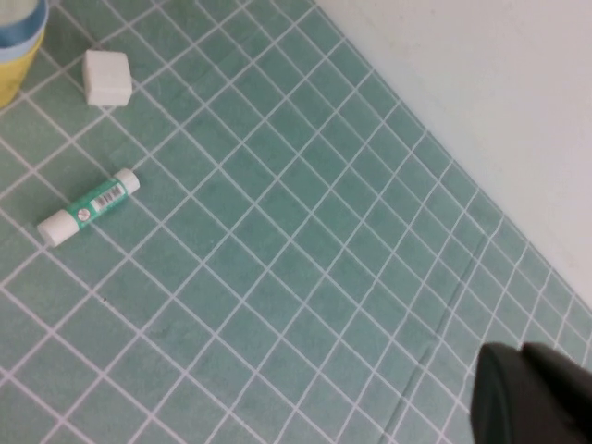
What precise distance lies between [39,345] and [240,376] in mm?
159

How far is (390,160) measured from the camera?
0.633 metres

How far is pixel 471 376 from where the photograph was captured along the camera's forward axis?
0.601 m

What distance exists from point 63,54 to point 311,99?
0.811ft

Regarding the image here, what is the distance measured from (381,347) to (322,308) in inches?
2.98

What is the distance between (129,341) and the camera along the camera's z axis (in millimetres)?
432

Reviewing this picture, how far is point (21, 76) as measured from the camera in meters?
0.393

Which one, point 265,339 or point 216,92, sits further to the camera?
point 216,92

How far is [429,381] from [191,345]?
0.257 m

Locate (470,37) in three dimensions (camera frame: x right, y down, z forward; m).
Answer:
(0.185, -0.198, 0.577)

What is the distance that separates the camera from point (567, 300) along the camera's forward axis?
720 mm

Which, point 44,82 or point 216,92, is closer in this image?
point 44,82

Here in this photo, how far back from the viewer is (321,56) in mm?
624

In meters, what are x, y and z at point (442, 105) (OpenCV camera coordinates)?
(0.177, -0.144, 0.649)

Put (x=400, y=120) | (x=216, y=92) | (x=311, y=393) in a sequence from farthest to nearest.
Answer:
1. (x=400, y=120)
2. (x=216, y=92)
3. (x=311, y=393)

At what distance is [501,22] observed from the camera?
0.549 m

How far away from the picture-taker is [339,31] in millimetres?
649

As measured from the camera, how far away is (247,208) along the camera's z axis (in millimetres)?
519

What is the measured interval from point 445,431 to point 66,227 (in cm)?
40.8

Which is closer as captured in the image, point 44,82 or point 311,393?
point 44,82

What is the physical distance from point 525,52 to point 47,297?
0.489 metres

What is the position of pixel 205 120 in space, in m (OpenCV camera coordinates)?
(-0.078, -0.103, 0.525)

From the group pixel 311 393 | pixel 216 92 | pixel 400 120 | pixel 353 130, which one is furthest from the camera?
pixel 400 120
